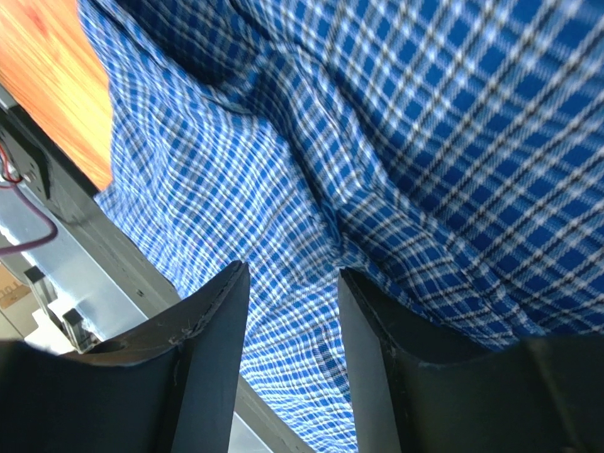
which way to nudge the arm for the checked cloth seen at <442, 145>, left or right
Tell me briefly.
Confirmed: right.

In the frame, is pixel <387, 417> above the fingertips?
No.

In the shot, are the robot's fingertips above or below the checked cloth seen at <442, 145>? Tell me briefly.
In the shot, the robot's fingertips are below the checked cloth seen at <442, 145>.

